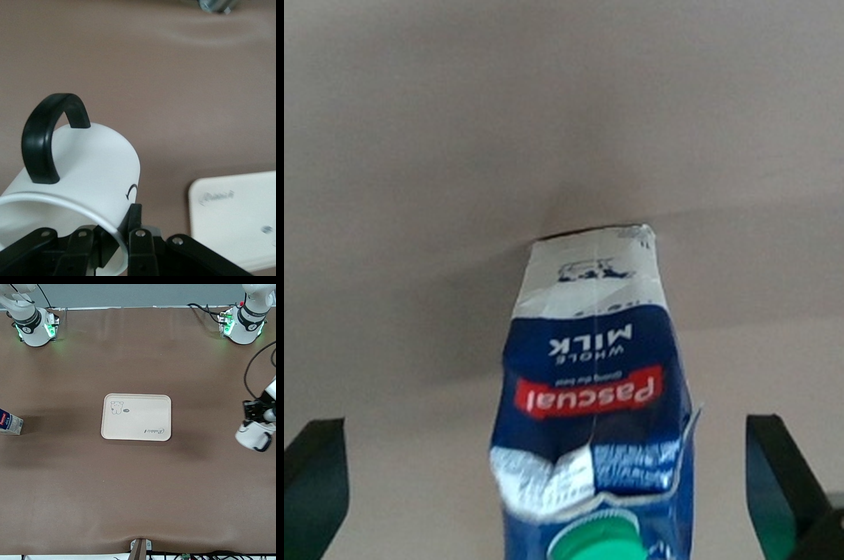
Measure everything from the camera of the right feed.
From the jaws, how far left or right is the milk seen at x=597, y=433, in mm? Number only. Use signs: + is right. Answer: 14
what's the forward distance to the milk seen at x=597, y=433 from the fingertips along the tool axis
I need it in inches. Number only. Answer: 2.3
